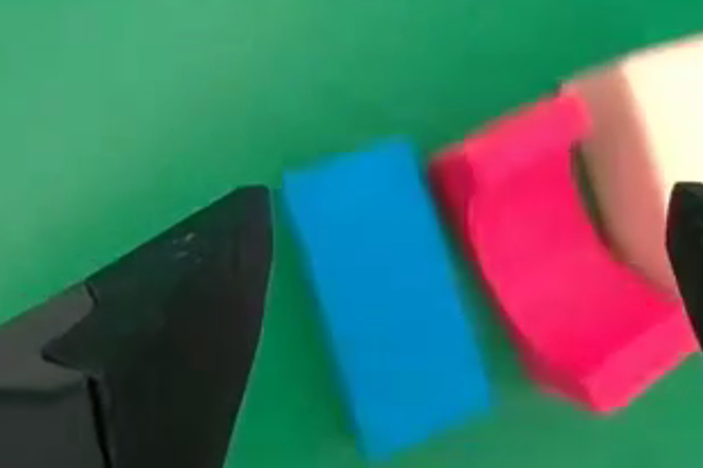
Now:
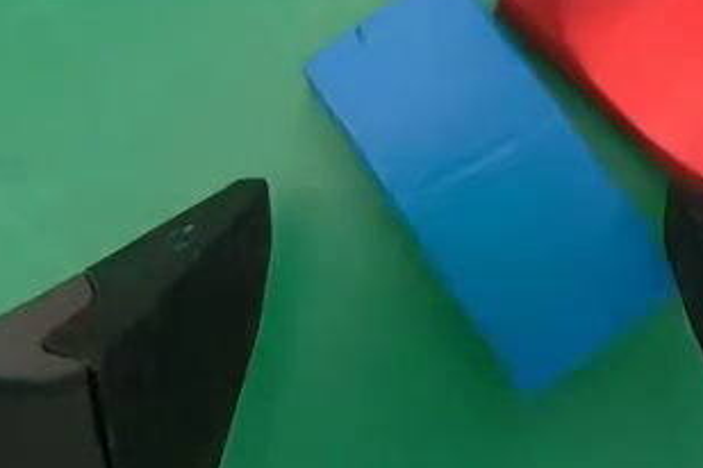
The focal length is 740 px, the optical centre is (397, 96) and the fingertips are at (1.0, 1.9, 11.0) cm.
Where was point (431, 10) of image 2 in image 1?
[384, 169]
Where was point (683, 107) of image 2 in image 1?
[529, 290]
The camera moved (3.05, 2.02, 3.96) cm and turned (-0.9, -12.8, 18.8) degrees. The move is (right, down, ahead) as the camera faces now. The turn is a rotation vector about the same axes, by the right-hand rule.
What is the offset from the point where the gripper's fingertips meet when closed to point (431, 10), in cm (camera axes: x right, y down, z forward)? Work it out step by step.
Same point in image 1: (384, 169)
Lens distortion: small
Corrected for the turn = (384, 169) rotated by (0.9, 12.8, -18.8) degrees = (572, 132)
Parallax in x = 572 - 431 = 141 px
Pixels from centre = 572 - 397 = 175 px
Depth = (focal length · move right - pixels from centre · move ahead) / parallax = (740 · 3.05 - 175 · 3.96) / 141 = (2257 - 693) / 141 = 1564 / 141 = 11.1 cm
Right of the camera = (x - centre x) · depth / focal length = (431 - 397) · 11.1 / 740 = 0.5 cm
Down from the camera = (y - centre y) · depth / focal length = (10 - 96) · 11.1 / 740 = -1.3 cm
From the fingertips = (right, down, depth) - fingertips = (0.5, -1.3, 11.1) - (1.0, 1.9, 11.0) = (-0.5, -3.2, 0.1) cm
Between the fingers? no
